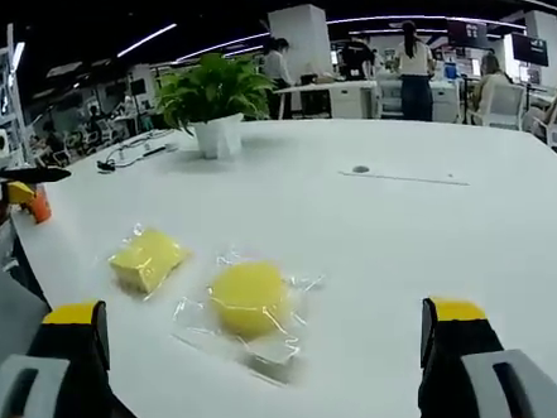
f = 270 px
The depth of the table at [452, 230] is 0.344m.
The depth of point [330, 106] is 3.222m.
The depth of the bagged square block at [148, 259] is 0.324m.
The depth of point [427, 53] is 2.017m.
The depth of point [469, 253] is 0.294m.
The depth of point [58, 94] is 4.142m.
